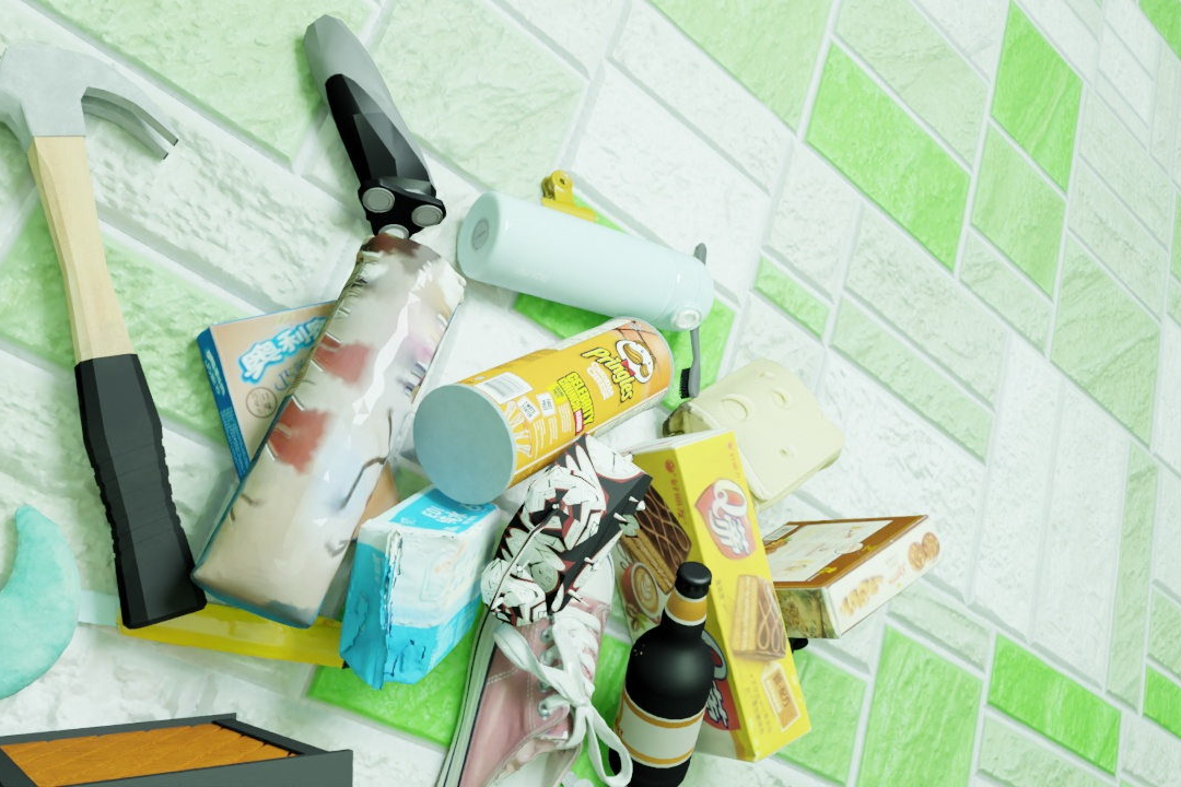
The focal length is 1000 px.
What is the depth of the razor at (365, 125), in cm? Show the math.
Edges: (323, 15), (416, 233)
Physical span across the line of sight ≈ 16.1 cm
Apparent span = sqrt((416 - 323)^2 + (233 - 15)^2) = 237 px
Depth = focal length * physical span / apparent span = 1000 * 16.1 / 237 = 67.9 cm
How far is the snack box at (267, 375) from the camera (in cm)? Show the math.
Edges: (277, 312), (356, 534)
Physical span across the line of sight ≈ 14.8 cm
Apparent span = sqrt((356 - 277)^2 + (534 - 312)^2) = 236 px
Depth = focal length * physical span / apparent span = 1000 * 14.8 / 236 = 62.7 cm
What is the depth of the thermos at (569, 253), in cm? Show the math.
Edges: (458, 229), (713, 302)
Physical span across the line of sight ≈ 20.2 cm
Apparent span = sqrt((713 - 458)^2 + (302 - 229)^2) = 265 px
Depth = focal length * physical span / apparent span = 1000 * 20.2 / 265 = 76.2 cm
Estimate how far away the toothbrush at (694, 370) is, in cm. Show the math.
Edges: (697, 244), (690, 398)
Physical span across the line of sight ≈ 12.9 cm
Apparent span = sqrt((697 - 690)^2 + (398 - 244)^2) = 154 px
Depth = focal length * physical span / apparent span = 1000 * 12.9 / 154 = 83.8 cm
